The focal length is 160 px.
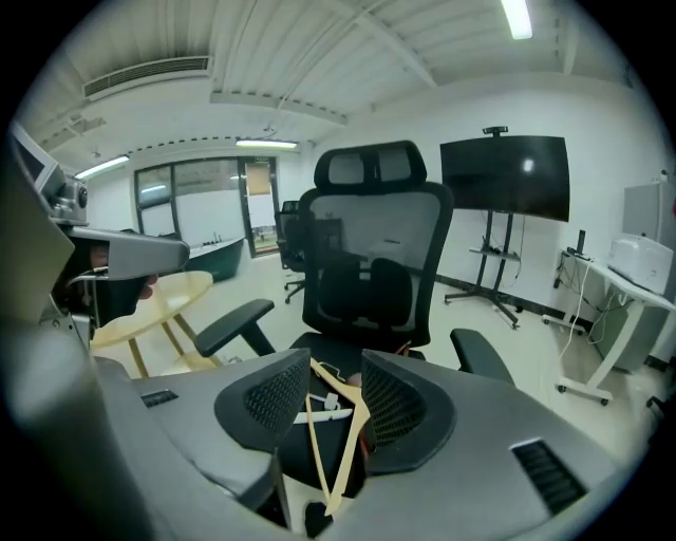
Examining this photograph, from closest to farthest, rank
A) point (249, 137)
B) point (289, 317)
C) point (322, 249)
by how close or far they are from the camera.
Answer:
1. point (322, 249)
2. point (289, 317)
3. point (249, 137)

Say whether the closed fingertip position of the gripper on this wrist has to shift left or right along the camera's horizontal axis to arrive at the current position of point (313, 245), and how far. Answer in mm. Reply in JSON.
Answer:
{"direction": "left", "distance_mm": 82}

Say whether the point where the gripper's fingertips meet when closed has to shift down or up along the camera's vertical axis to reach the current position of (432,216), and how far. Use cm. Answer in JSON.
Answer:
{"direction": "up", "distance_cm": 22.2}

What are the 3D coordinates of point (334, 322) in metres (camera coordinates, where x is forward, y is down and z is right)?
(0.721, 0.244, 0.000)

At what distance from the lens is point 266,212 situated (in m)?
4.827

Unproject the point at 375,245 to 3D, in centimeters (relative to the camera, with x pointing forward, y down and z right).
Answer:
(56.5, -9.0, 14.9)

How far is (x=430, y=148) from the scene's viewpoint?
1918mm

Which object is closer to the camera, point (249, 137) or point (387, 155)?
point (387, 155)

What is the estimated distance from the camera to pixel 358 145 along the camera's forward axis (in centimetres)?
295.6

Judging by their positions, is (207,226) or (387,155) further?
(207,226)

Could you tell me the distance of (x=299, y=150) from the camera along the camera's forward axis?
438.0cm

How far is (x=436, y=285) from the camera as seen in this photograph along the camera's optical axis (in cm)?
231.5

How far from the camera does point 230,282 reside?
297.6 cm

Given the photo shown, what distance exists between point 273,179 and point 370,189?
17.454 feet

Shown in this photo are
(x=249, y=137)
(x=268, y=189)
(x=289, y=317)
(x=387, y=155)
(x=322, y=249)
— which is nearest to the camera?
(x=387, y=155)

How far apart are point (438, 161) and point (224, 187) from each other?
205.78 inches

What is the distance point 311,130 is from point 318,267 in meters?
4.630

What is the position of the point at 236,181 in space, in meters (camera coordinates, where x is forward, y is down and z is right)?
(3.946, -2.659, -2.923)

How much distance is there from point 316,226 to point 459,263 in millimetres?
2445

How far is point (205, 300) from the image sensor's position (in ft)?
7.495

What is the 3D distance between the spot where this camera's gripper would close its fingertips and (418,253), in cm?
49.5

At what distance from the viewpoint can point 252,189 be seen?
170.78 inches

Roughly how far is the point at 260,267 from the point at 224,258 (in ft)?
3.106

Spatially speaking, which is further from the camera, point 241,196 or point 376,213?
point 241,196

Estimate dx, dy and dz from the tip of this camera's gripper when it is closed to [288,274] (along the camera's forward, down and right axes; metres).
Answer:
(3.239, 0.029, -0.968)

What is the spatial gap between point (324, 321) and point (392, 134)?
3346mm

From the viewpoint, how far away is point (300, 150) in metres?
4.351
